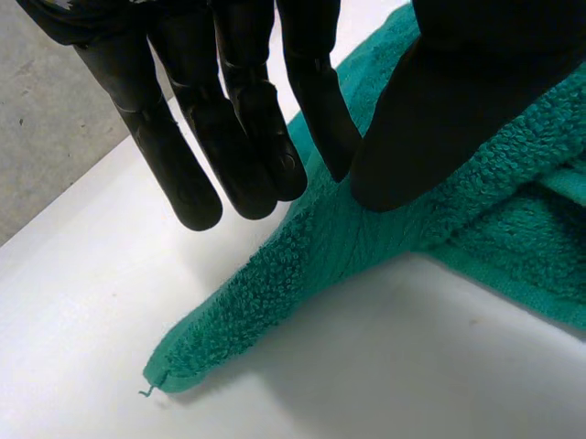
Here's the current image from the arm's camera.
Which one's further back, pixel (6, 257) or pixel (101, 101)? Tell me briefly.
Probably pixel (101, 101).
Which one's further back, pixel (107, 244) or pixel (112, 102)? Tell me briefly.
Probably pixel (112, 102).
Which one's further back, pixel (63, 230) or pixel (37, 208)? Tell me briefly.
Probably pixel (37, 208).
distance from camera to pixel (168, 245)? I need it in centimeters. Tell me briefly.
Roughly 24.0cm.
